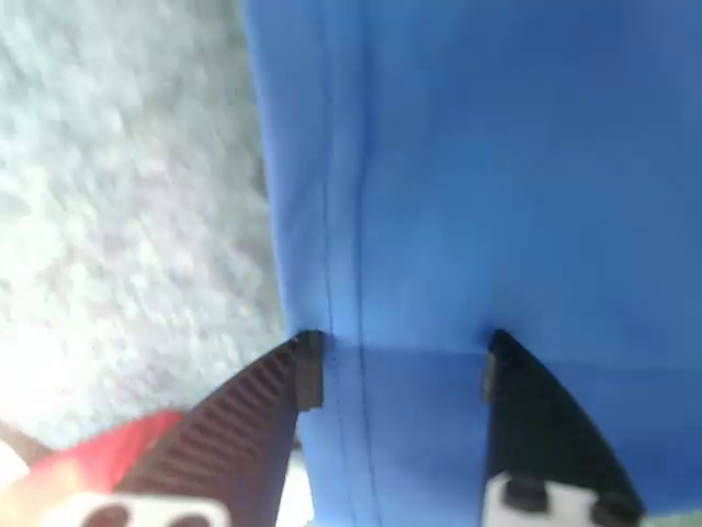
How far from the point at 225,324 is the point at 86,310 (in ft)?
0.105

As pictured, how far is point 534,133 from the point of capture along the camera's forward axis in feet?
0.300

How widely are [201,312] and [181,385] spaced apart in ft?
0.083

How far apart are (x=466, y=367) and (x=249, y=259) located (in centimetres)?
5.8

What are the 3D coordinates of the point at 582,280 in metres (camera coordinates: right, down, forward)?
(0.050, 0.004, 0.106)

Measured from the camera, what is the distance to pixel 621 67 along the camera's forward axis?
8.5 cm

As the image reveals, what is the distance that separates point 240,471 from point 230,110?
67 mm

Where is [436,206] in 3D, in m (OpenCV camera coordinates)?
(0.018, -0.012, 0.100)

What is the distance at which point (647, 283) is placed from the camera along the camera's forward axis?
105mm

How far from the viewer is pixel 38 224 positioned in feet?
0.347

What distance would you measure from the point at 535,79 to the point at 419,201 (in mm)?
30

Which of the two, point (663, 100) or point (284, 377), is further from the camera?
point (284, 377)

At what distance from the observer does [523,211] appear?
99 mm

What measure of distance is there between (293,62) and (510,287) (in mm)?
64

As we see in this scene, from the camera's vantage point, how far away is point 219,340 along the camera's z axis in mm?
125

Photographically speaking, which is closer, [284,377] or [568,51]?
[568,51]

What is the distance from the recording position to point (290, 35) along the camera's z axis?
3.31 inches

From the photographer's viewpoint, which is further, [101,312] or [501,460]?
[101,312]

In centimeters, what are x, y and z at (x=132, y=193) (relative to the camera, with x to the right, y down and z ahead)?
(-4.5, -1.5, 10.4)

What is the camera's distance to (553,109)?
8.9 centimetres

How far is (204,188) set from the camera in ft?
0.341
